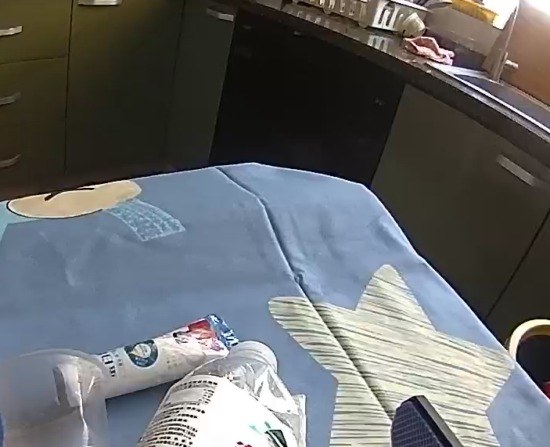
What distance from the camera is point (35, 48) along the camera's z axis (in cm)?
124.0

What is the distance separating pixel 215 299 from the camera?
33.6 centimetres

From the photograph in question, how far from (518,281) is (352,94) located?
55.9 centimetres

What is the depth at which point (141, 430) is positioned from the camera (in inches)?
9.32

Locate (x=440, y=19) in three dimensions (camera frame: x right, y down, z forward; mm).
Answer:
(553, -659, 1397)

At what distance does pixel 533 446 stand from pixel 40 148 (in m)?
1.528

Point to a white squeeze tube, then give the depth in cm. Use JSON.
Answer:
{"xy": [165, 357], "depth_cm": 25.4}

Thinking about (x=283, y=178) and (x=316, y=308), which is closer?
(x=316, y=308)

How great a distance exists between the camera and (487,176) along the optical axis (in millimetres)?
904

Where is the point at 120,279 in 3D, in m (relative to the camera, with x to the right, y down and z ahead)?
(-0.105, 0.038, 0.316)

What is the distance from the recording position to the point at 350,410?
0.289 meters

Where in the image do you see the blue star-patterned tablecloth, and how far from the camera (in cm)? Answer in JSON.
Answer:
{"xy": [79, 275], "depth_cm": 30.6}

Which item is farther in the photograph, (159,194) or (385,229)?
(385,229)

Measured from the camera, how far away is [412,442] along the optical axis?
0.327 ft

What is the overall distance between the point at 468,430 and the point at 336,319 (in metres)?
0.130

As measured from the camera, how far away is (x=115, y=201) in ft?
1.232

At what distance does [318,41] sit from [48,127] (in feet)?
2.881

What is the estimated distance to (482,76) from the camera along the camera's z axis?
1186 millimetres

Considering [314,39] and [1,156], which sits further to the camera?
[1,156]
